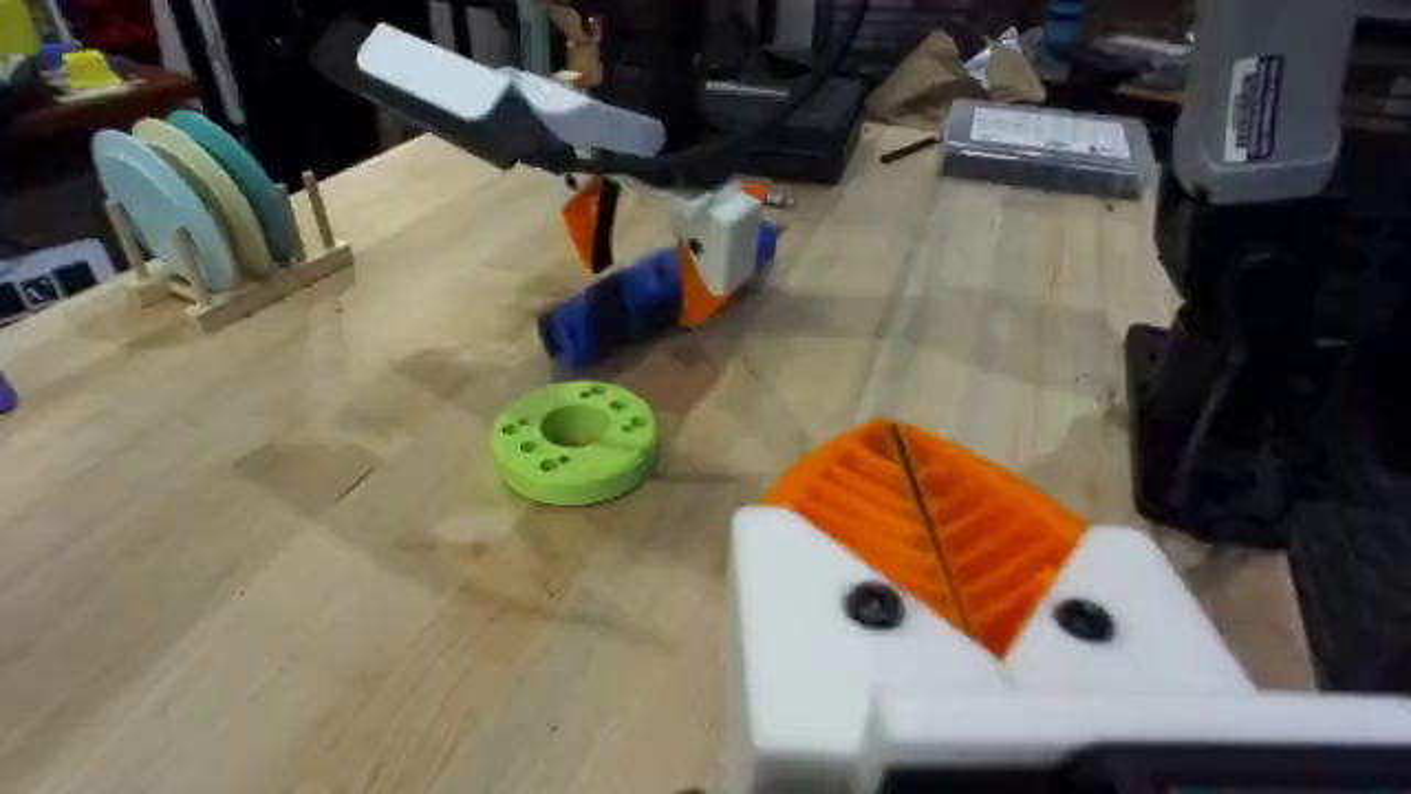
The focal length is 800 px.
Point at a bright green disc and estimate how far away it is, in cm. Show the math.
Location: (576, 433)
Edge pixels: (492, 443), (658, 443)
Size in the image = 658 - 492 = 166 px
Real size: about 8.7 cm
Depth = focal length * real size / size in the image = 800 * 8.7 / 166 = 41.9 cm
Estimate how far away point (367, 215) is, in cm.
69.5
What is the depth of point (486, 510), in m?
0.408
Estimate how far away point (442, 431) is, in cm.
45.8
